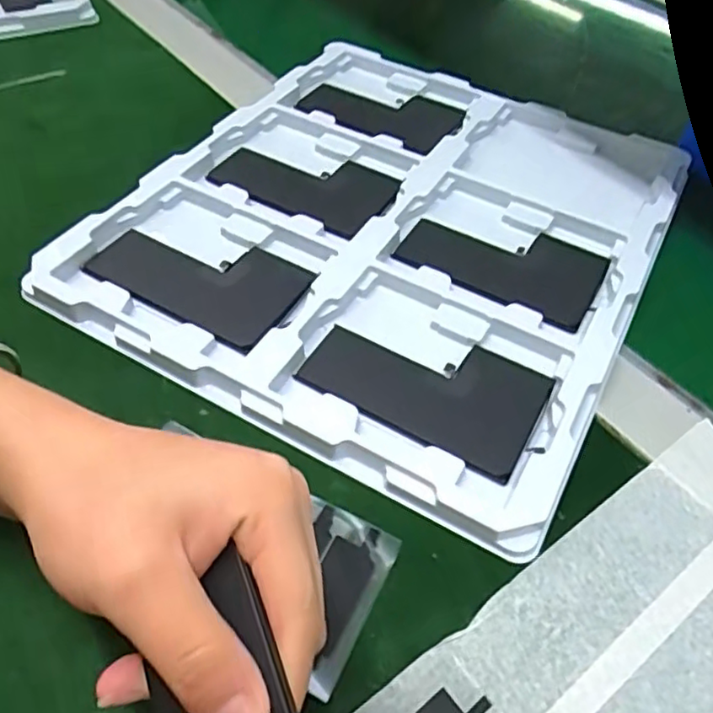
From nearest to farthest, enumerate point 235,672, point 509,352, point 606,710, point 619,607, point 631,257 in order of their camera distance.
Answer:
point 235,672, point 606,710, point 619,607, point 509,352, point 631,257

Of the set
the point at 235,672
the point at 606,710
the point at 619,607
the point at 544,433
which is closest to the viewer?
the point at 235,672

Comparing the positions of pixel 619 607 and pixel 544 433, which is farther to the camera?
pixel 544 433

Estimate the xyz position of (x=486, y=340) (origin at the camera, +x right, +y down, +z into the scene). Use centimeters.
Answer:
(6.6, -0.8, 32.0)

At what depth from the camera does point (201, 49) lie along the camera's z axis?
55.7 cm

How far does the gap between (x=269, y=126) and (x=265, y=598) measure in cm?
34.8

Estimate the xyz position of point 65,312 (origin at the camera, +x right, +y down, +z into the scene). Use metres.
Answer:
(-0.143, -0.022, 0.310)

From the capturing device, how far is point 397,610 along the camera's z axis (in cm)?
23.9

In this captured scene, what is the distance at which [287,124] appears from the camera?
1.428 feet

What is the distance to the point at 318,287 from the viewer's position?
12.96 inches

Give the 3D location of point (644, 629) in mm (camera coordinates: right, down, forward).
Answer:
(110, 104, 241)

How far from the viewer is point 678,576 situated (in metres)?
0.255

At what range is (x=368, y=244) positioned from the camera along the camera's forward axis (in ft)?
1.152

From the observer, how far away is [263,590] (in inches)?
6.56

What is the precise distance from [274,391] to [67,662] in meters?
0.128

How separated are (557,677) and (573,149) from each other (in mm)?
342

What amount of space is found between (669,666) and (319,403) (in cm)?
17.0

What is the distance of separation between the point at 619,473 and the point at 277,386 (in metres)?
0.159

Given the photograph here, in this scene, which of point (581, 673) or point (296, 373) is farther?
point (296, 373)

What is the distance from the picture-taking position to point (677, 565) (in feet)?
0.847

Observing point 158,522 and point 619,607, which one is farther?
point 619,607

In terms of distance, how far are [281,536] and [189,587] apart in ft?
0.089

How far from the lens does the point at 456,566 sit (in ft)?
0.825
